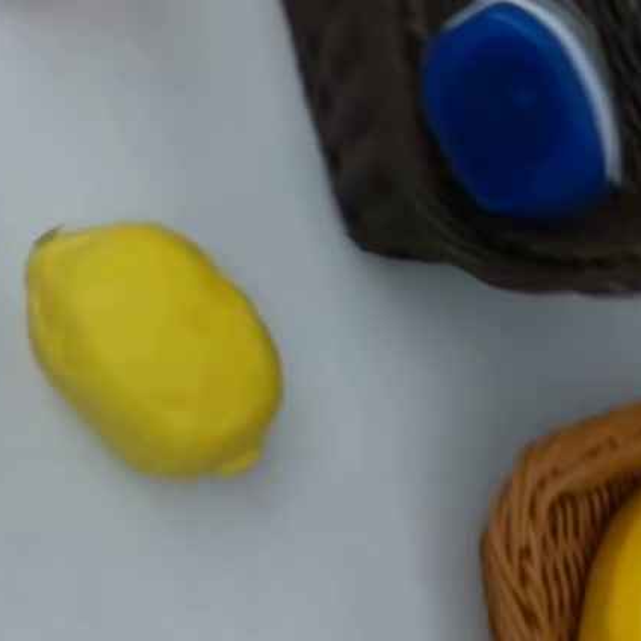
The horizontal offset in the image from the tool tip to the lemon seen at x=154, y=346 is 42 millimetres to the left.
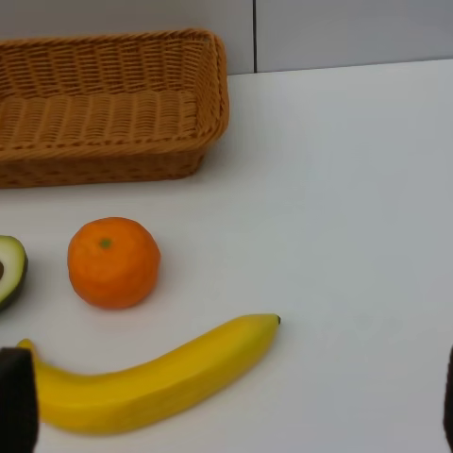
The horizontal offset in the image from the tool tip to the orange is 88 millimetres to the left.
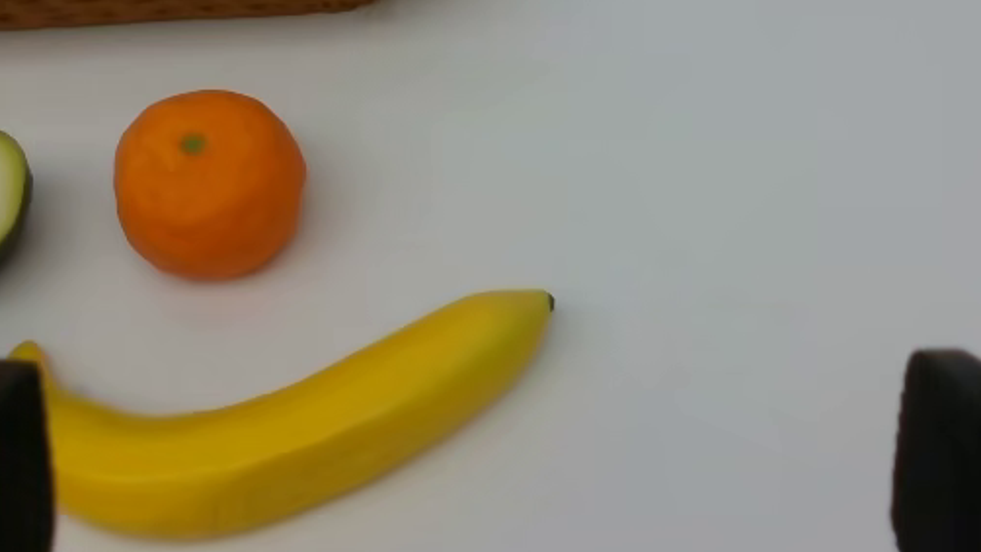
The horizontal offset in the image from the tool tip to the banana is 74 millimetres to the left.
